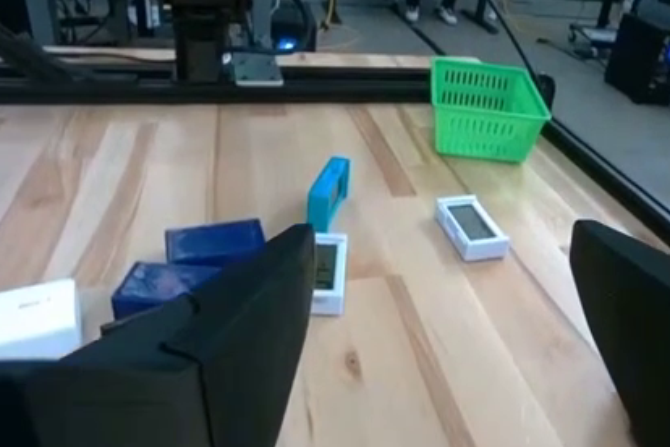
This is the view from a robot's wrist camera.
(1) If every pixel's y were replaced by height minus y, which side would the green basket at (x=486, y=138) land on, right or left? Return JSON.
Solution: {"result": "right"}
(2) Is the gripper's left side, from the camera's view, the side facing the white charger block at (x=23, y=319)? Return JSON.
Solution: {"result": "yes"}
